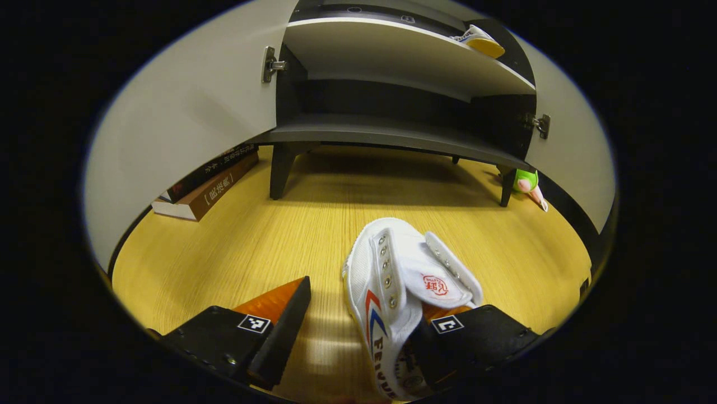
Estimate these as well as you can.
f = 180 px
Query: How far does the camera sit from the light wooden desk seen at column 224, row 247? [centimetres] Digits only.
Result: 18.0
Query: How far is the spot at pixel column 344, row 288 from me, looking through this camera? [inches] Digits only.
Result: 5.9
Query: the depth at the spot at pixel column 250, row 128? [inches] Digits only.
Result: 5.7
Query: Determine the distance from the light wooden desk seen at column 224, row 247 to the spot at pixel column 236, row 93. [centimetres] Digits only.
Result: 20.2
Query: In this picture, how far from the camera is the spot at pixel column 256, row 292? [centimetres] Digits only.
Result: 14.0
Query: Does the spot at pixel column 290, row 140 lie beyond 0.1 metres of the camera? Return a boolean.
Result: True
